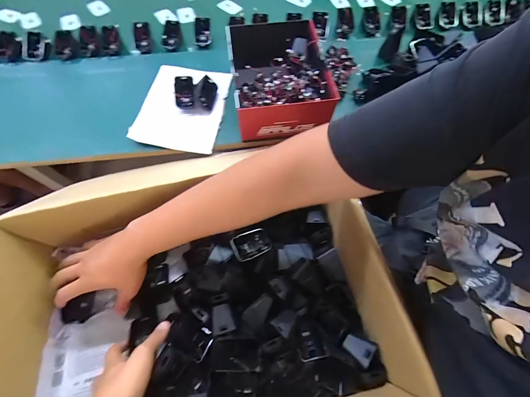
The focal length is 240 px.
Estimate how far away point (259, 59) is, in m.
0.47
